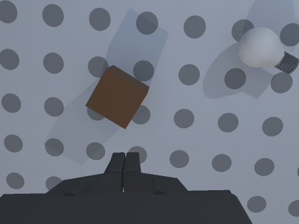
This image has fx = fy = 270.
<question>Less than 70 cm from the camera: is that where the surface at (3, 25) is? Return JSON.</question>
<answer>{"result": true}</answer>
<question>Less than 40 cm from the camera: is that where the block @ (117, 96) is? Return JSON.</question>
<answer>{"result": true}</answer>
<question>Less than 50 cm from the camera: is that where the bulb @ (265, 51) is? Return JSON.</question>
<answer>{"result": true}</answer>
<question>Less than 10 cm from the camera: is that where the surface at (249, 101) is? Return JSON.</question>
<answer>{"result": false}</answer>
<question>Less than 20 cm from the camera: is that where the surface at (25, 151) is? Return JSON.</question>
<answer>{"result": false}</answer>
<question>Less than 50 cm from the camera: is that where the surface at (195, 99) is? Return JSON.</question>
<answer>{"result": true}</answer>
